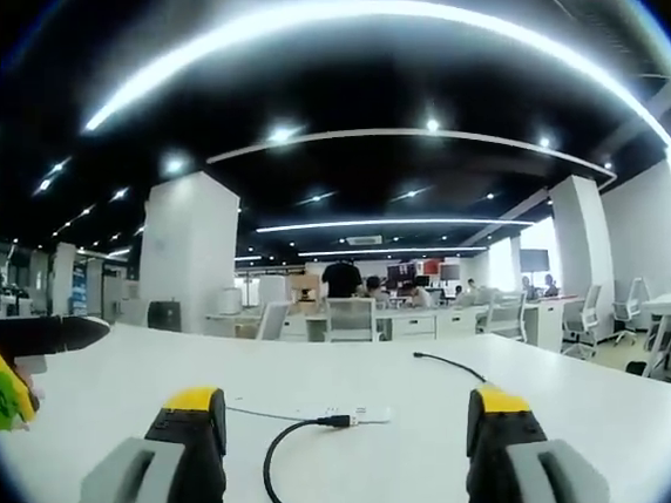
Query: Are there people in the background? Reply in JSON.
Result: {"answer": "yes"}
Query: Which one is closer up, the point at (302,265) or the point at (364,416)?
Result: point at (364,416)
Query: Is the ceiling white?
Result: No, the ceiling is dark.
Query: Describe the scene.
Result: A white table fills the foreground, with thin dark cables lying on it and two black gripper fingers with yellow tips at the bottom edge. Behind it is an open office with white desks, office chairs and several people. The ceiling is dark with bright strip lights and spotlights.
